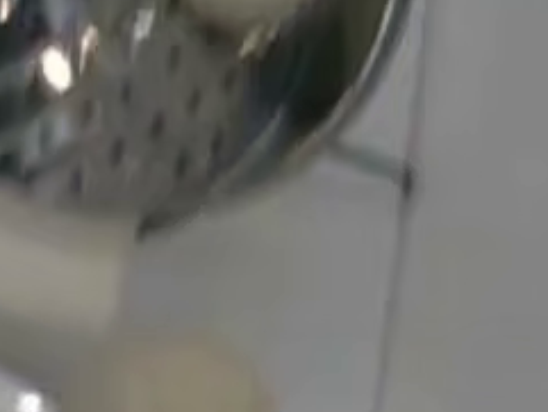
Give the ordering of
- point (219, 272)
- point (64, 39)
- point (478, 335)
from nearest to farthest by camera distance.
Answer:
point (64, 39) → point (219, 272) → point (478, 335)

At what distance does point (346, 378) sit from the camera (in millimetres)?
580

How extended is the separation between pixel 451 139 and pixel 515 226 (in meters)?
0.09

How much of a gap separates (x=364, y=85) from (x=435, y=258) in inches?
11.22

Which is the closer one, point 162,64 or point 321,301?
point 162,64

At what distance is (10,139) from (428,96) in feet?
1.29

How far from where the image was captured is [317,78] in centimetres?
38.4

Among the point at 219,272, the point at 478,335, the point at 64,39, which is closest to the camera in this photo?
the point at 64,39

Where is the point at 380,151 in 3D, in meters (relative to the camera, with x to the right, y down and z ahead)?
(0.080, -0.041, 0.626)

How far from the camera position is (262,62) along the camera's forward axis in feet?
1.30

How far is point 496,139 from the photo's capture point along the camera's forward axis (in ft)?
2.12

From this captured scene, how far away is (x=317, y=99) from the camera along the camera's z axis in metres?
0.38

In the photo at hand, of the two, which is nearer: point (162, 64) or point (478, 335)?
point (162, 64)

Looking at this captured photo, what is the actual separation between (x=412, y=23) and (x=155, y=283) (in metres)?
0.32

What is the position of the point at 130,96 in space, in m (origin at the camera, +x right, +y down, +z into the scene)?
(-0.069, -0.052, 0.359)

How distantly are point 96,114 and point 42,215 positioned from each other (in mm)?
55

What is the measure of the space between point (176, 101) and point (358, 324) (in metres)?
0.29

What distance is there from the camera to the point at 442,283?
2.012 feet

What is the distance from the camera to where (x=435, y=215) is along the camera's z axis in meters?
0.62

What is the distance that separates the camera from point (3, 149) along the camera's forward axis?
0.32m

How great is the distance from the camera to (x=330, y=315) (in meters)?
0.58

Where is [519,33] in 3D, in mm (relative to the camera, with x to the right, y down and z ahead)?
(193, -137, 670)
